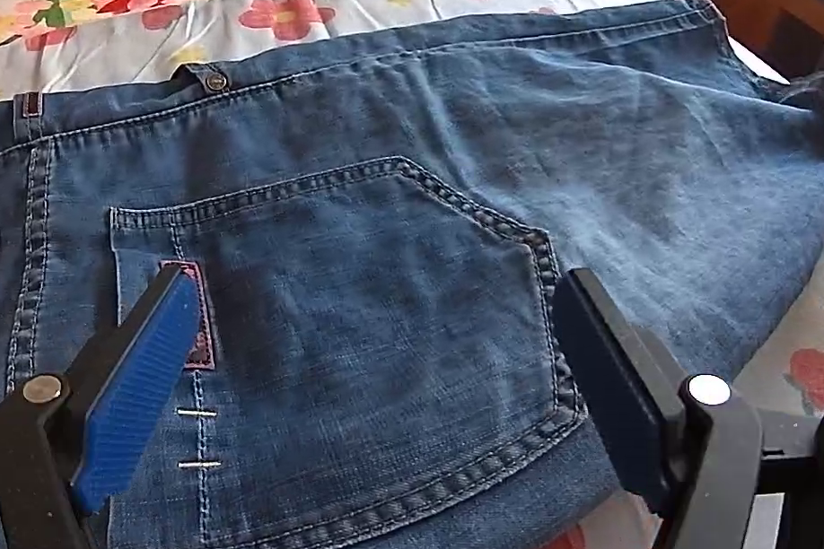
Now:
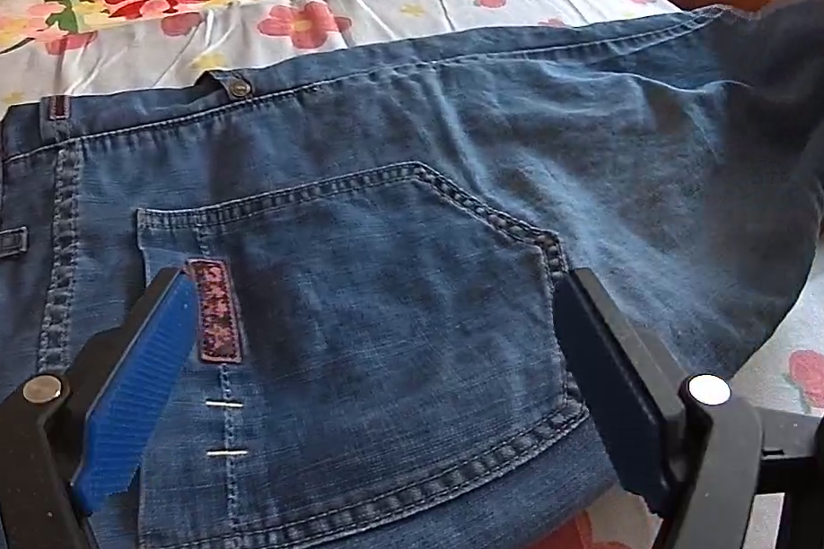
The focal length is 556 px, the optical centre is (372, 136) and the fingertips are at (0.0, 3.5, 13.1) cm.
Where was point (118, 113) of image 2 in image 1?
[91, 110]
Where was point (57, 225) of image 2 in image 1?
[29, 226]
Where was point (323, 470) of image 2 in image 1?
[298, 483]
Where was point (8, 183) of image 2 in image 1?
out of view
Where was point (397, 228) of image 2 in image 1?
[379, 226]
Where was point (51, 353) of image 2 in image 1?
[20, 360]
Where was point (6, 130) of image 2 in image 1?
out of view
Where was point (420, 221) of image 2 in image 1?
[403, 219]
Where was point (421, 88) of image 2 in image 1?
[405, 78]
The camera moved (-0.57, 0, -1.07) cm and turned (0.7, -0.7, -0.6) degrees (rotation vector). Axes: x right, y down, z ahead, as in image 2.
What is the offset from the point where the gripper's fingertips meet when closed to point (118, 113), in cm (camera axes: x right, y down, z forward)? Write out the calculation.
Same point in image 1: (91, 110)
Lens distortion: too large to triangulate
Estimated depth ≈ 25.9 cm
Right of the camera ≈ -12.8 cm
Down from the camera ≈ -1.1 cm
From the fingertips = (right, down, depth) - fingertips = (-12.8, -1.1, 25.9) - (0.0, 3.5, 13.1) = (-12.8, -4.6, 12.8) cm
If I closed now, would that point be between the fingertips? no
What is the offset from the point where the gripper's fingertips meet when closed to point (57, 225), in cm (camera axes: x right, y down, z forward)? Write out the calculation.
Same point in image 1: (29, 226)
Lens distortion: too large to triangulate
Estimated depth ≈ 21.0 cm
Right of the camera ≈ -13.6 cm
Down from the camera ≈ 3.9 cm
From the fingertips = (right, down, depth) - fingertips = (-13.6, 3.9, 21.0) - (0.0, 3.5, 13.1) = (-13.6, 0.4, 7.9) cm
If I closed now, would that point be between the fingertips? no
